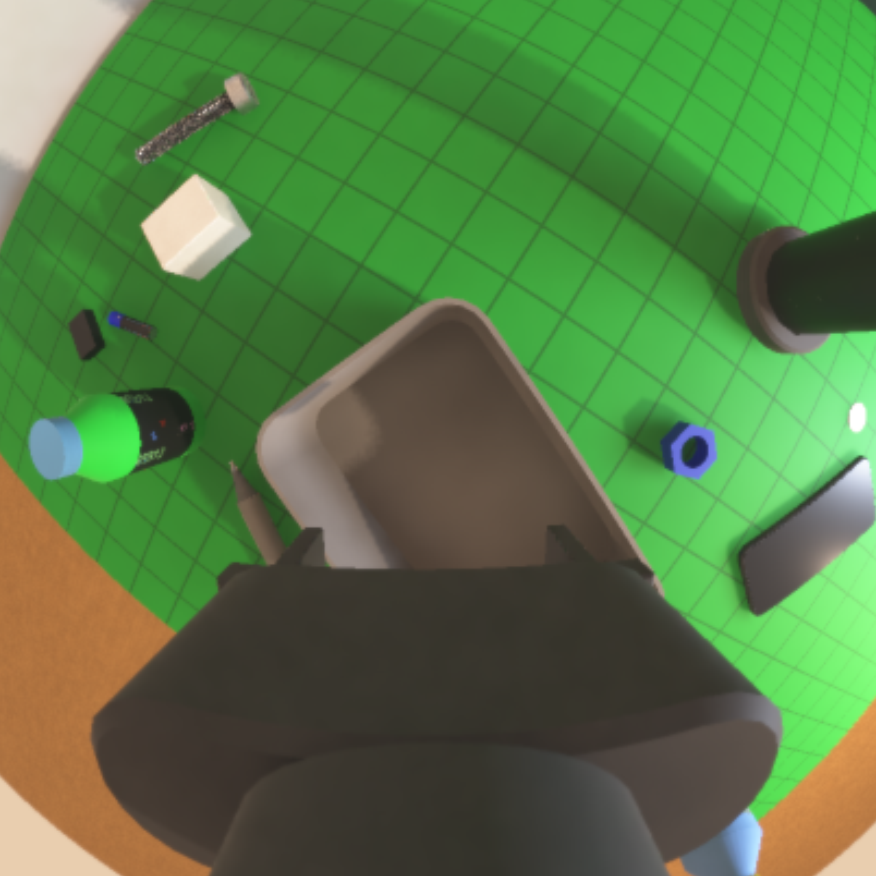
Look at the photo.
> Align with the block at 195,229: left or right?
Left
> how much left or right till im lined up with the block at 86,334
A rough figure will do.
Left: 26 centimetres
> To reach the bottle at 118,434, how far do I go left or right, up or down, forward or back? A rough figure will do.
Left: 16 centimetres; up: 4 centimetres; forward: 4 centimetres
